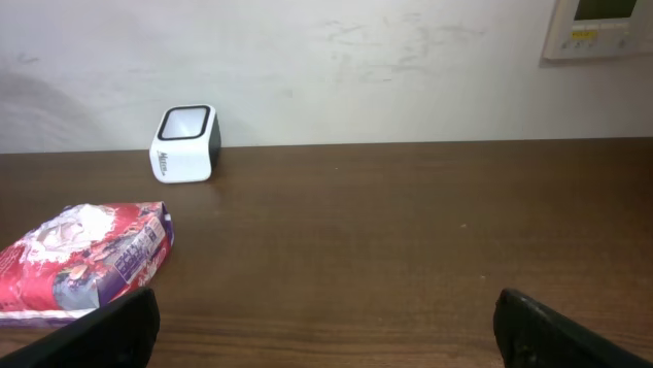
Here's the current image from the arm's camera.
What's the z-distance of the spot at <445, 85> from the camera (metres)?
Roughly 0.573 m
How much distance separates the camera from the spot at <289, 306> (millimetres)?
Roughly 304 mm
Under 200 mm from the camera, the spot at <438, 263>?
No
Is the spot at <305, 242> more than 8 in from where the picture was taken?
Yes
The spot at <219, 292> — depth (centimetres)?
Roughly 32.3 cm
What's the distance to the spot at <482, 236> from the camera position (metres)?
Roughly 0.382 m
